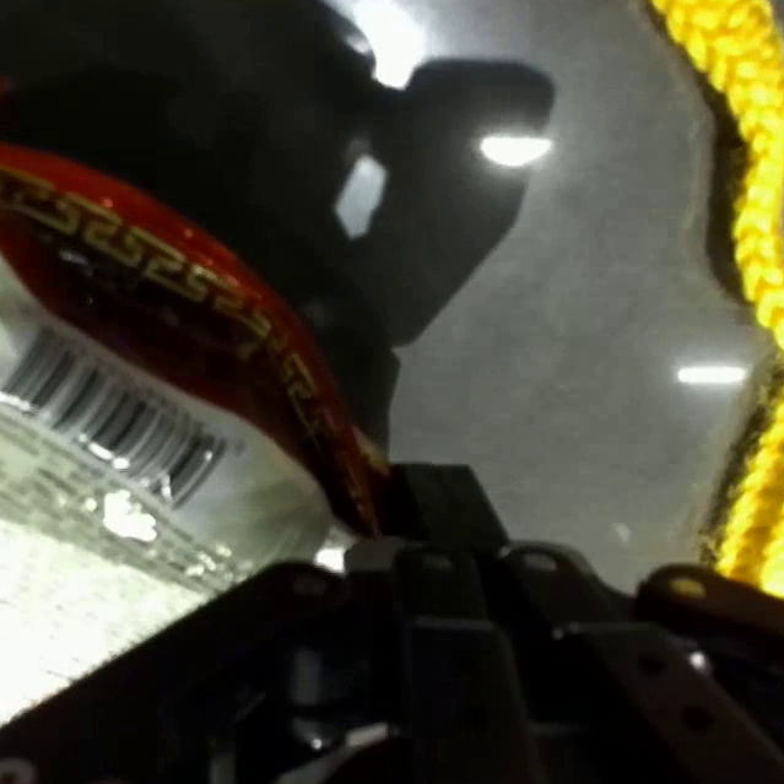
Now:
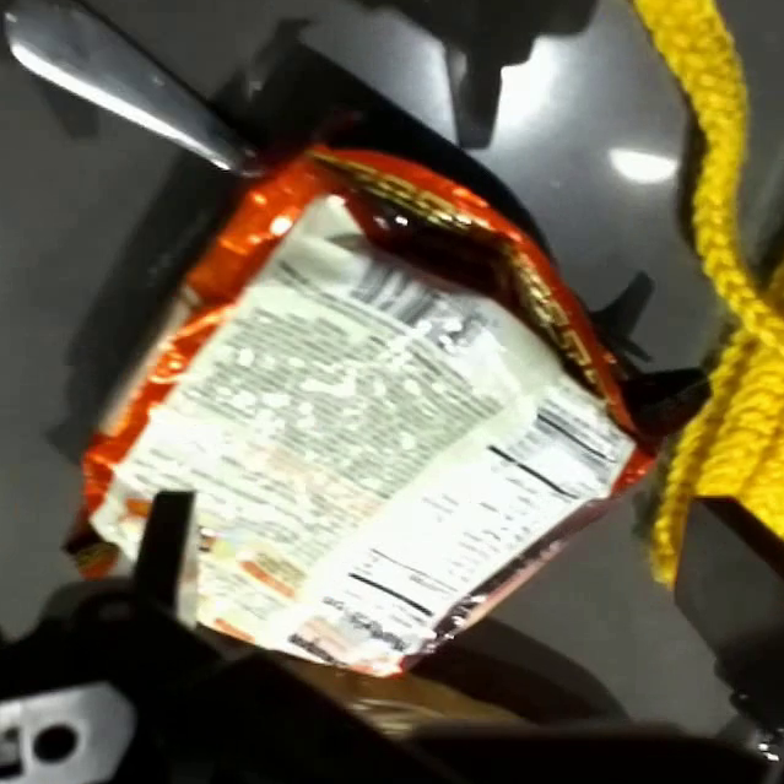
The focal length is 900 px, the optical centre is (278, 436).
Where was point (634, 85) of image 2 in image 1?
[641, 91]
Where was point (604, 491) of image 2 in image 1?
hidden
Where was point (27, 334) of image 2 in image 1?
out of view
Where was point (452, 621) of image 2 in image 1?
out of view
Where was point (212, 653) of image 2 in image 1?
on the gripper
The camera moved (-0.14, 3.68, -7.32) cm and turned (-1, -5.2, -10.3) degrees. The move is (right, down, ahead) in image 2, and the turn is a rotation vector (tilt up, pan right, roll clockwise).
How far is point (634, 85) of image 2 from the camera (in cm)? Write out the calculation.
In image 1: (641, 91)
Lens distortion: small
With the camera's turn undone = (641, 91) rotated by (1, 5.2, 10.3) degrees = (804, 139)
Disparity in x = 804 - 634 = 170 px
Pixels from centre = 804 - 278 = 526 px
Depth = (focal length * move right - pixels from centre * move ahead) / disparity = (900 * (-0.14) - 526 * (-7.32)) / 170 = (-126 - (-3850.32)) / 170 = 3724.32 / 170 = 21.9 cm
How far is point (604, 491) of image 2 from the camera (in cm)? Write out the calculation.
In image 1: hidden, so can't triangulate
Estimated depth ~ 25.3 cm
